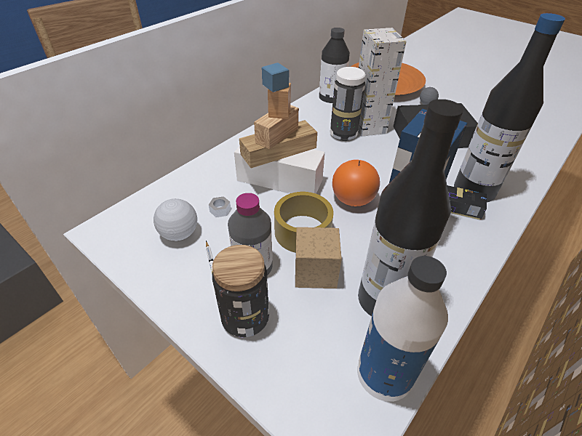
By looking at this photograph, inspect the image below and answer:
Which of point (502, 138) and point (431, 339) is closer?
point (431, 339)

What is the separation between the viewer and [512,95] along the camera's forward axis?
0.577 metres

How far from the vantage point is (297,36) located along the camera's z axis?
1184 mm

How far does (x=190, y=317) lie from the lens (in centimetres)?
53.6

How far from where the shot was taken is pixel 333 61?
2.903ft

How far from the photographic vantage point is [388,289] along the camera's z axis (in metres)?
0.380

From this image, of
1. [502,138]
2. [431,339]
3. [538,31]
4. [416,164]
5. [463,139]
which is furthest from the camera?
[463,139]

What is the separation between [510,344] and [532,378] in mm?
271

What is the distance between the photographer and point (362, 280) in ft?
1.737

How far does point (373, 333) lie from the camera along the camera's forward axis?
40.0 centimetres

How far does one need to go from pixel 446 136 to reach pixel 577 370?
0.825 metres

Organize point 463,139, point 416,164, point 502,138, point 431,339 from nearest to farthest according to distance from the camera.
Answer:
point 431,339 → point 416,164 → point 502,138 → point 463,139

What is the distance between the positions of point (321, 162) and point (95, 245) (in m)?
0.399

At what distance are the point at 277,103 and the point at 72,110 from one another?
43.7 cm

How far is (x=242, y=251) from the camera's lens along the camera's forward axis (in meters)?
0.466

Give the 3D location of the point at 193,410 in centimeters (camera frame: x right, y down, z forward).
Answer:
(-31.9, 63.0, 128.3)

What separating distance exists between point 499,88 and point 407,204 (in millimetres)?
330

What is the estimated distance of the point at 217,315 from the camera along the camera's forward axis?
53.9 cm

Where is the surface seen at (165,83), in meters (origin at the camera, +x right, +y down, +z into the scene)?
(-0.289, -0.311, 0.905)

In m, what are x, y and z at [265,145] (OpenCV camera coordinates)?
(-0.041, -0.119, 0.645)

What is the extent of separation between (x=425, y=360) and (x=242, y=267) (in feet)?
0.713

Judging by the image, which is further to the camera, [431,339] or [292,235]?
[292,235]
